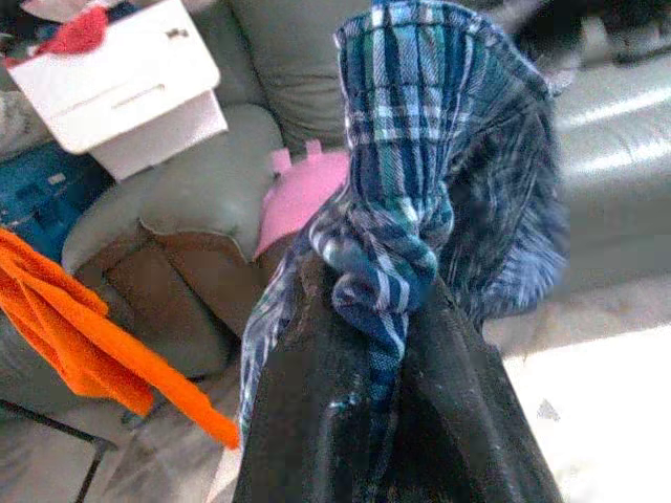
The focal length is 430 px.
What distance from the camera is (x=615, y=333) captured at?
2.994 feet

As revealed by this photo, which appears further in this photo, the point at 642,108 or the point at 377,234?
the point at 642,108

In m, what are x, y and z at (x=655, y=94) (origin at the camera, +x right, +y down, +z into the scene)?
(0.671, -0.327, 0.894)

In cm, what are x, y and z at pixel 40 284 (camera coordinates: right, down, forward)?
(-38.6, 4.5, 54.7)

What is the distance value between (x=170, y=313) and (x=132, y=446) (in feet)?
1.264

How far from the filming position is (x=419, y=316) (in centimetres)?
6.7

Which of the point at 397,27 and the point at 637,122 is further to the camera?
the point at 637,122

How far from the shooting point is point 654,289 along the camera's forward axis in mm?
956

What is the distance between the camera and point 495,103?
8.7 cm

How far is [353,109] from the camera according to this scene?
0.066 meters

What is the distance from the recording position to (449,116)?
0.232ft

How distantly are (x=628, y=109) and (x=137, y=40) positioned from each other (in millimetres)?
1023

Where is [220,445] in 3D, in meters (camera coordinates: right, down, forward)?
(-0.271, 0.453, 0.975)

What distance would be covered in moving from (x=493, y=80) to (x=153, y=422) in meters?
1.211

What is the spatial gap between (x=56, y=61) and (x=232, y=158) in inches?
14.69

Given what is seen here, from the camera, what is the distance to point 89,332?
58.6cm

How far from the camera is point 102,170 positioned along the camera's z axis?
1.003m

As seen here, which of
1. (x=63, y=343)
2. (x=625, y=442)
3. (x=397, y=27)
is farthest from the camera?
(x=625, y=442)

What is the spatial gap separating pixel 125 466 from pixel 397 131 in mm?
1204

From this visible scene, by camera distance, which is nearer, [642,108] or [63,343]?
[63,343]

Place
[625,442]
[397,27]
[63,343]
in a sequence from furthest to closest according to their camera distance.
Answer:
[625,442]
[63,343]
[397,27]

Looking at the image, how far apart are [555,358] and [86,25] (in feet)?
3.852

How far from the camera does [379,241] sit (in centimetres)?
6.4
